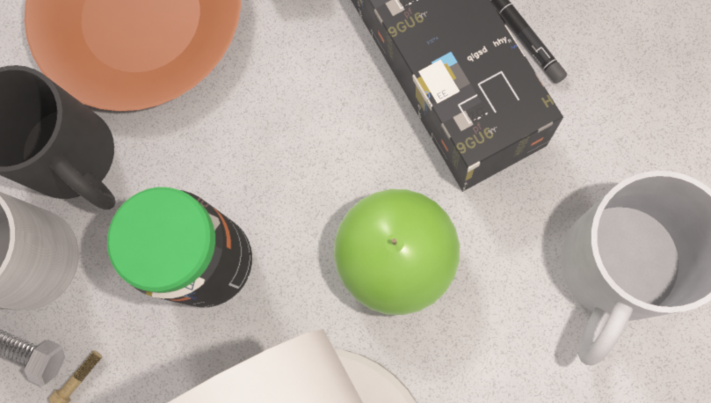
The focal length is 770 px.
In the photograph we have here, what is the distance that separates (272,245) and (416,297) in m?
0.12

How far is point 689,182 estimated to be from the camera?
1.385 feet

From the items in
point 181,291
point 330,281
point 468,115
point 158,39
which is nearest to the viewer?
point 181,291

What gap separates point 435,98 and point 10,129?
11.53 inches

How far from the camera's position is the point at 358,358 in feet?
1.56

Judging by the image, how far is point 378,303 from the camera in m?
0.46

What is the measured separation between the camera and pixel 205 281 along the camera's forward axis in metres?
0.44

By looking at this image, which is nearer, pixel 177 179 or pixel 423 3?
pixel 423 3

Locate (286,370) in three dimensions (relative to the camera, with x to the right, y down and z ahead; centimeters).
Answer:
(-2.8, 6.8, 31.1)

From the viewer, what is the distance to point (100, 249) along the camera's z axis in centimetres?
53.9

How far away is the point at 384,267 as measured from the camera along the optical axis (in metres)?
0.45

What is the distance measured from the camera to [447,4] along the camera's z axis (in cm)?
48.3

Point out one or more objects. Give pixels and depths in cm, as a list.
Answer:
- mug (32, 127): 55.6 cm
- bolt (74, 382): 51.2 cm
- jar (178, 248): 42.6 cm

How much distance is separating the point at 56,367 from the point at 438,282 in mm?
263

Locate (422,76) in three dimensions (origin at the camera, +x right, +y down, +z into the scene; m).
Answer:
(0.041, -0.076, 0.475)

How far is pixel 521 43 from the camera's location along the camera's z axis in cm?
54.3

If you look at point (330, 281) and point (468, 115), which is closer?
point (468, 115)

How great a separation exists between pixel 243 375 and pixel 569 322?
0.27 metres
